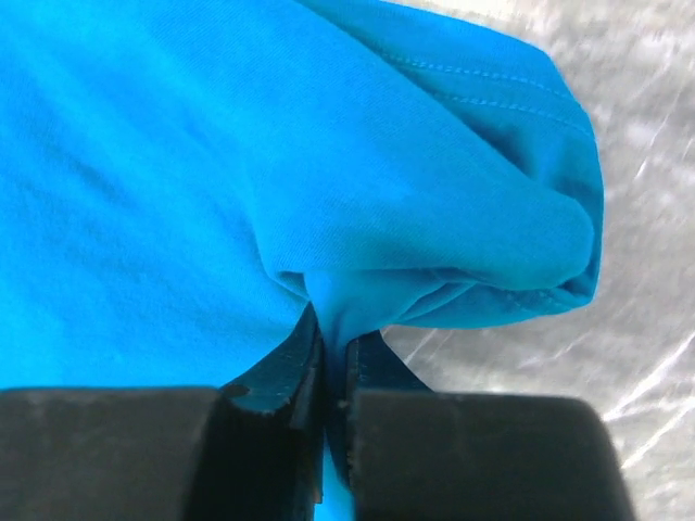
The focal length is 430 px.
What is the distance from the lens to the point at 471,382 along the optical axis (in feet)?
0.527

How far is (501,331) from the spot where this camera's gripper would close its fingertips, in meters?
0.058

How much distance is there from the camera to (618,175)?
0.129 metres

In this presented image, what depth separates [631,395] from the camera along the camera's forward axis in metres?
0.156

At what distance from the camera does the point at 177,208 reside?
0.485ft

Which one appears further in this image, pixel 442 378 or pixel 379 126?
pixel 442 378

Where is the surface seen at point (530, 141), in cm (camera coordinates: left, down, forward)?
(-5.0, -3.3, 12.1)

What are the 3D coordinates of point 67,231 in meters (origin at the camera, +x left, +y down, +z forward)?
(0.105, -0.010, 0.154)

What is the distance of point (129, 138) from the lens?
0.459ft

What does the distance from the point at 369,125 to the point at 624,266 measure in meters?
0.096

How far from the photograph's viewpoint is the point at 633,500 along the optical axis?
0.570 feet

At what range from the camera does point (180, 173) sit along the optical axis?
0.142 m

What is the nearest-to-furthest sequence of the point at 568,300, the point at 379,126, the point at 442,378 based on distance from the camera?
the point at 379,126 < the point at 568,300 < the point at 442,378

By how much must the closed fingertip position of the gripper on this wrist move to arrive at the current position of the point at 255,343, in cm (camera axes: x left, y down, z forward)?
(3.2, 1.3, 0.9)

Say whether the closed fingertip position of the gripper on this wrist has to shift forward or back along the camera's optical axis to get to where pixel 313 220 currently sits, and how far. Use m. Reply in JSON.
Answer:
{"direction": "back", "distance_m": 0.030}

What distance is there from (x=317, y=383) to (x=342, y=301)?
0.038m

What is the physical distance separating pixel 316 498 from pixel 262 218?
3.07 inches

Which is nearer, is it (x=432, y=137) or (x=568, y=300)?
(x=432, y=137)

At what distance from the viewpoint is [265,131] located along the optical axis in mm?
122

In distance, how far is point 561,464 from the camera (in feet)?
0.098

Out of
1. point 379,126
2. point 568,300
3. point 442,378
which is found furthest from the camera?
point 442,378

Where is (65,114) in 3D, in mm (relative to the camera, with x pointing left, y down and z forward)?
(96, -48, 140)

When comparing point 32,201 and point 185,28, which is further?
point 32,201

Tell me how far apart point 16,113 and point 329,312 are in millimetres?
125

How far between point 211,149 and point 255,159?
0.020 meters

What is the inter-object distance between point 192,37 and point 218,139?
1.12 inches

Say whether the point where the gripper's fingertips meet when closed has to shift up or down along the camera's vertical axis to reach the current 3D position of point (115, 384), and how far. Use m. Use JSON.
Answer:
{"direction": "down", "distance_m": 0.034}
